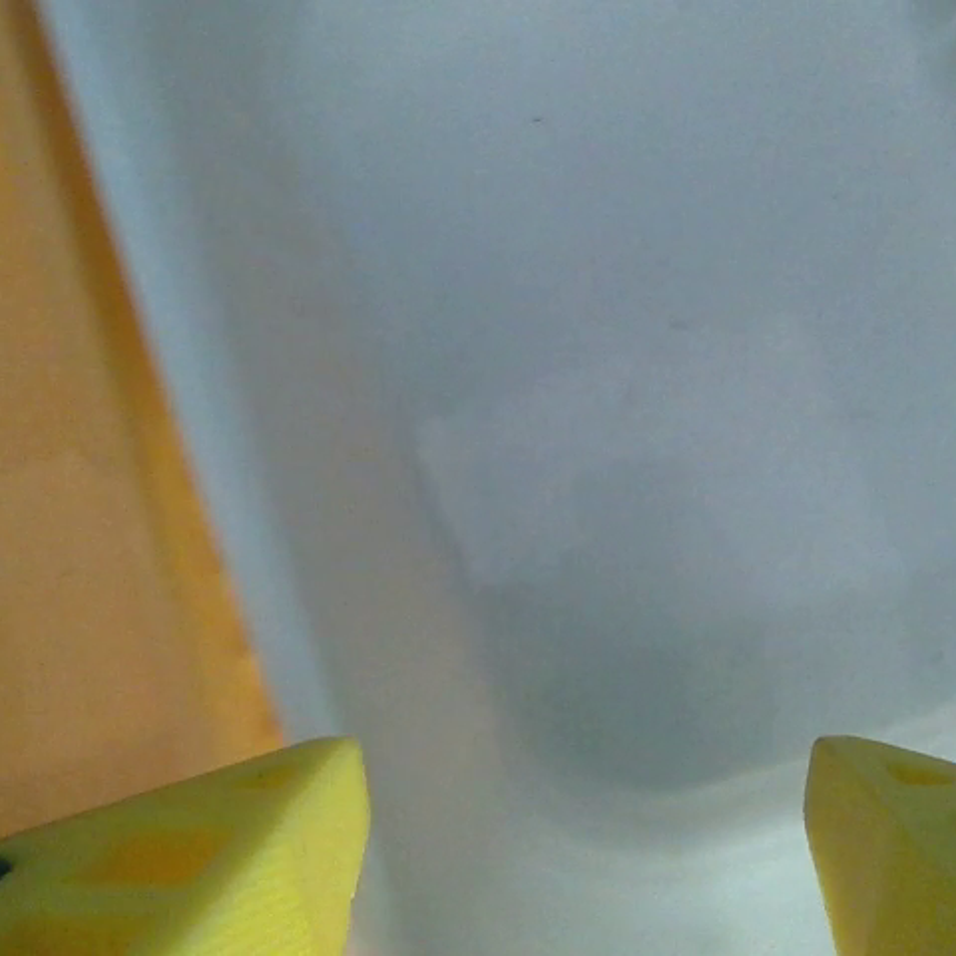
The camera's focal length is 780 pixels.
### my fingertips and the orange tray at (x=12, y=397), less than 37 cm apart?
Yes.

